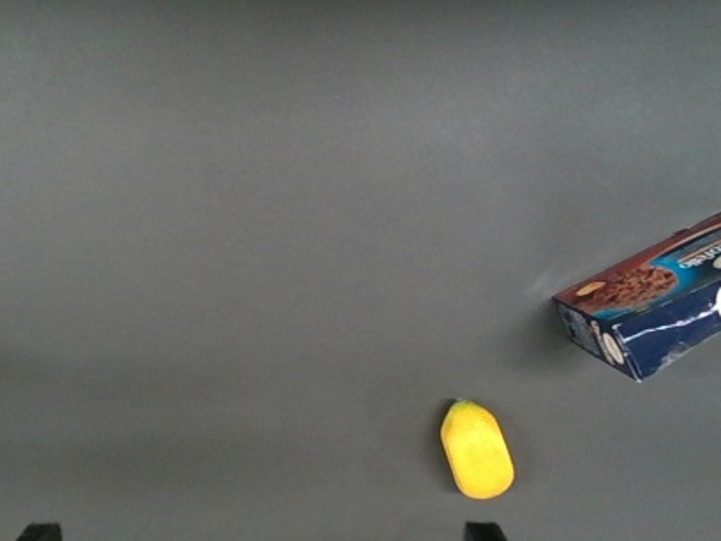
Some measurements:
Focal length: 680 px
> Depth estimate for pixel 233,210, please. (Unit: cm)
54.8
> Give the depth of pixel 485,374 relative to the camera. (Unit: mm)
581
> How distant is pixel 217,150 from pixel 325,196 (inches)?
3.7
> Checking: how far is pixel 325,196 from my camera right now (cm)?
55.2
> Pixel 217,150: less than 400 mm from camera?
no
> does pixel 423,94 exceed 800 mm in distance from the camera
no
